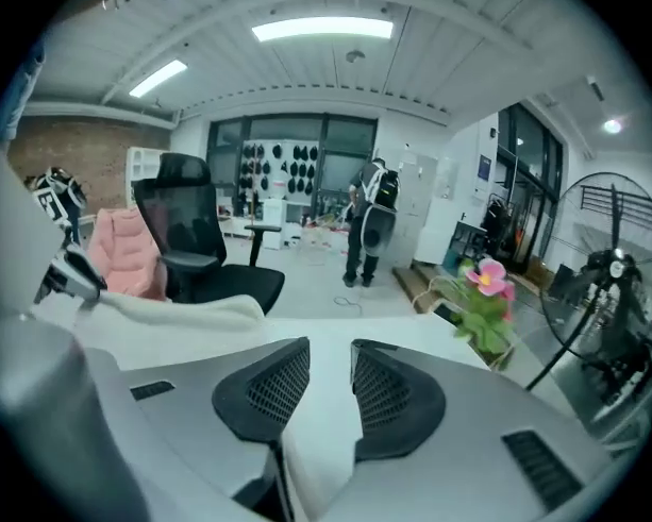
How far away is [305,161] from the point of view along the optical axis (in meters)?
2.698

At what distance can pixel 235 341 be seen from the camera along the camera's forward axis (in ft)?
0.609

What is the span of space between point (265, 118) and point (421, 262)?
3.936 meters

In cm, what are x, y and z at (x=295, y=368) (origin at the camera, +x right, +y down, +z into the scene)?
(-1.8, 6.2, 8.3)

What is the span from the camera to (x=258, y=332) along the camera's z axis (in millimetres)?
209

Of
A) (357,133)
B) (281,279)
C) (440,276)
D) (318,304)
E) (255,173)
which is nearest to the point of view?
(281,279)

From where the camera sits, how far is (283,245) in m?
2.816

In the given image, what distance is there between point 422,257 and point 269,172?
3.144 meters

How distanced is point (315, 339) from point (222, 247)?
99.4 centimetres

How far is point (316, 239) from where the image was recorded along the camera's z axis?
2.575 meters

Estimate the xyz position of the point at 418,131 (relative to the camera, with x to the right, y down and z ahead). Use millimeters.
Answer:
(1498, -2135, 1976)

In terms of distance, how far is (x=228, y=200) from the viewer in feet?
9.822

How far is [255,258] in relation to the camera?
103.7cm

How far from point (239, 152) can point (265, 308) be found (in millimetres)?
3426

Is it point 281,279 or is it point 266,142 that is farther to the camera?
point 266,142

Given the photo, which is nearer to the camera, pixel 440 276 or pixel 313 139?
pixel 440 276

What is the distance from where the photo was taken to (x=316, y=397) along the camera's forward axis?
0.459 ft

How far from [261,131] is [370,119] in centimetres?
210.7

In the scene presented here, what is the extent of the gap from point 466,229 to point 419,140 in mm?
1661

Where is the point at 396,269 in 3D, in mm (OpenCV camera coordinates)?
(1061, 129, 2305)

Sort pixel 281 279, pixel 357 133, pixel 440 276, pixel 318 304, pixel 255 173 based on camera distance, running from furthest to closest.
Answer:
pixel 255 173 > pixel 357 133 > pixel 440 276 > pixel 318 304 > pixel 281 279

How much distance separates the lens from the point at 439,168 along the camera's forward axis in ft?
6.175

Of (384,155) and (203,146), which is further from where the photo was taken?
(203,146)
